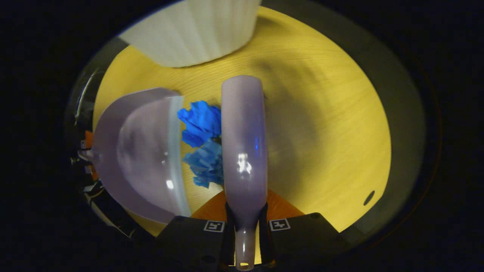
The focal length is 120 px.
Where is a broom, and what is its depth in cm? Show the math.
Pixel: (244, 151)
Opposite edges: (223, 174), (267, 172)
Size in the image = √((267 - 223)² + (174 - 172)²) = 44 px
Physical size ≈ 3.6 cm
Depth = focal length · physical size / size in the image = 120 · 3.6 / 44 = 9.8 cm
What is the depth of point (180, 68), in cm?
17.3
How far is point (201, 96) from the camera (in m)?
0.17
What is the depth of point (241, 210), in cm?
8.8
